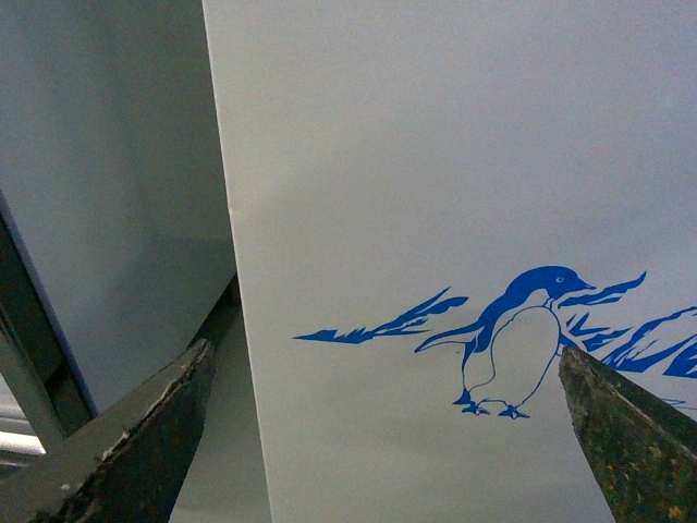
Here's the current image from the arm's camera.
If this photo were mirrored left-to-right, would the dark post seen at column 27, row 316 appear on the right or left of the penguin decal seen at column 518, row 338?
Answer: right
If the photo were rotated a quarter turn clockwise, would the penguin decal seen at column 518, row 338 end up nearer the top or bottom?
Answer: bottom
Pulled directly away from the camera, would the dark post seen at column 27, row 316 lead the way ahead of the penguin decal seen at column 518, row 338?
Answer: yes
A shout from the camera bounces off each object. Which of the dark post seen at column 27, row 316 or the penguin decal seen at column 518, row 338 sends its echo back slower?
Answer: the dark post
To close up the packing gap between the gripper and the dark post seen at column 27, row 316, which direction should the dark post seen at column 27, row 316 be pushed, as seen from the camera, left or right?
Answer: right
